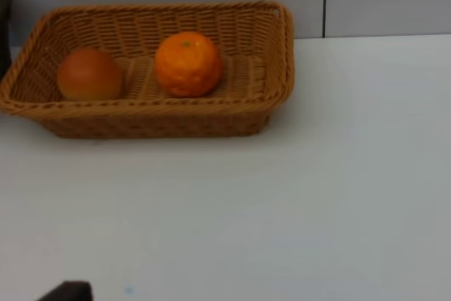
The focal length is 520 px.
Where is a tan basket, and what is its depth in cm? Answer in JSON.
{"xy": [153, 120], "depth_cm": 51.8}
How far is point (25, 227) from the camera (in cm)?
47.8
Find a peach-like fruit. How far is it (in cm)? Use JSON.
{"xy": [88, 75], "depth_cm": 53.9}
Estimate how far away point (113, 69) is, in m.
0.56
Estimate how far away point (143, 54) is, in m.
0.64
